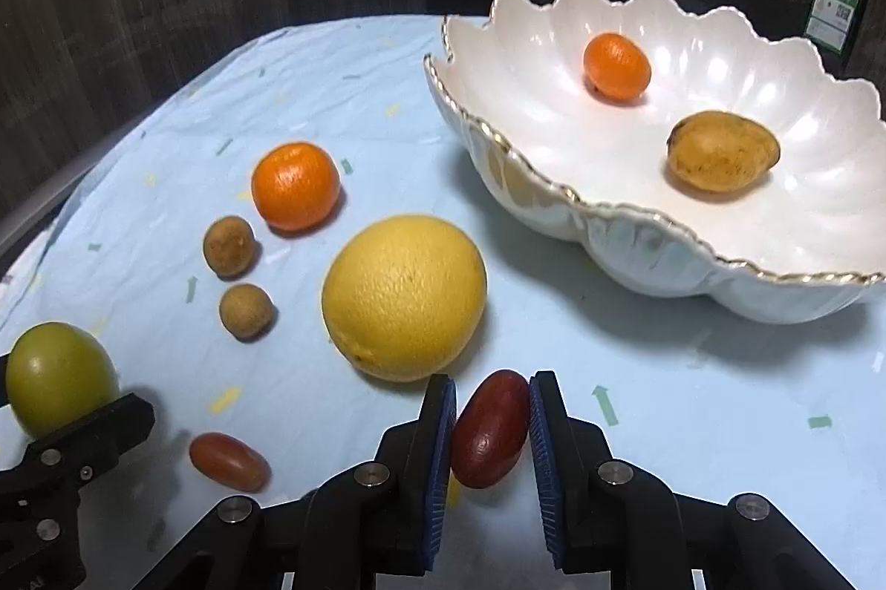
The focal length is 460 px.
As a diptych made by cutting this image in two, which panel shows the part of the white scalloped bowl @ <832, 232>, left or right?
right
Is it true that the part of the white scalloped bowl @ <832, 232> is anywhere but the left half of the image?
yes
